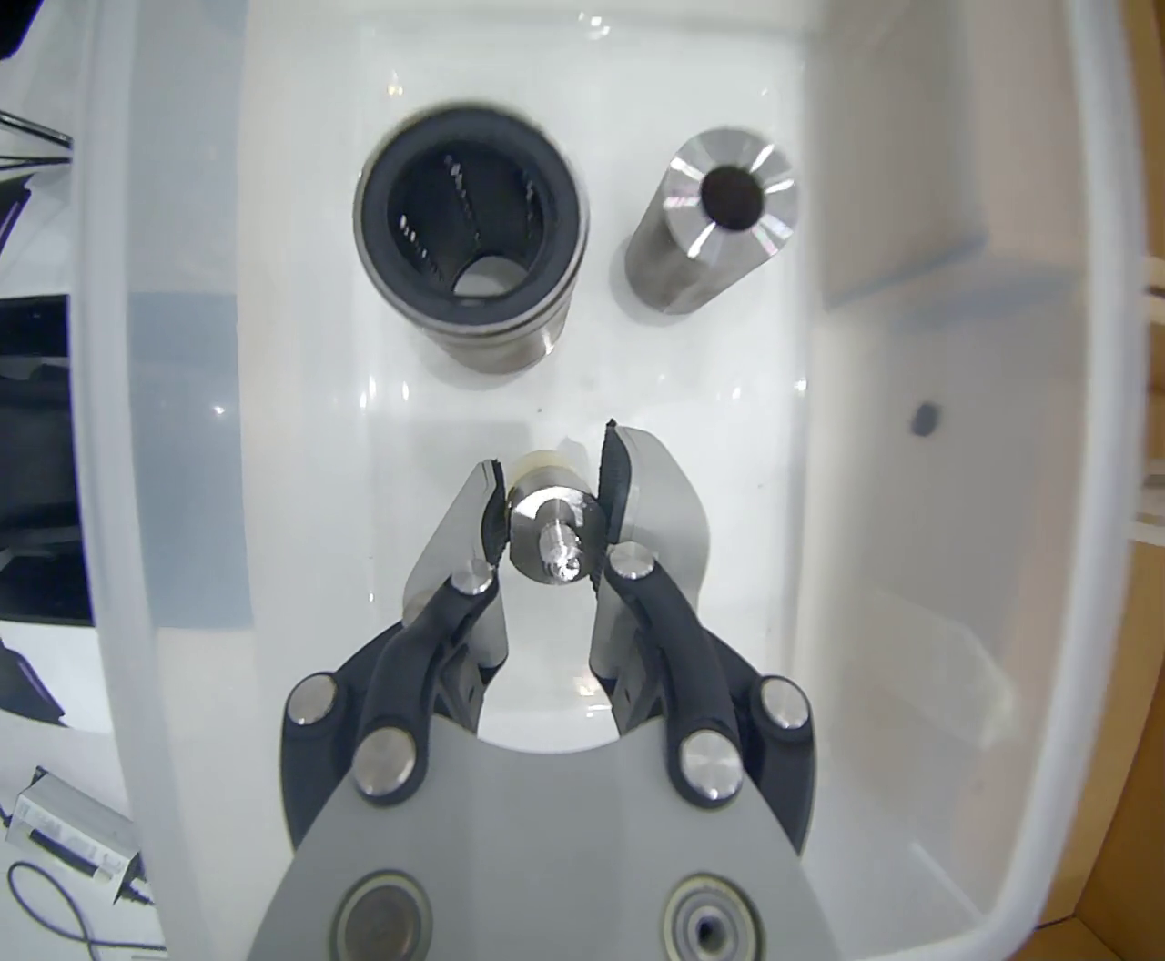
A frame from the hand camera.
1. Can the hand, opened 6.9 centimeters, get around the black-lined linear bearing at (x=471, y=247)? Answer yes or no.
Yes.
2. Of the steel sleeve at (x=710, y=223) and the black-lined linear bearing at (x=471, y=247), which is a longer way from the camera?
The black-lined linear bearing is deeper.
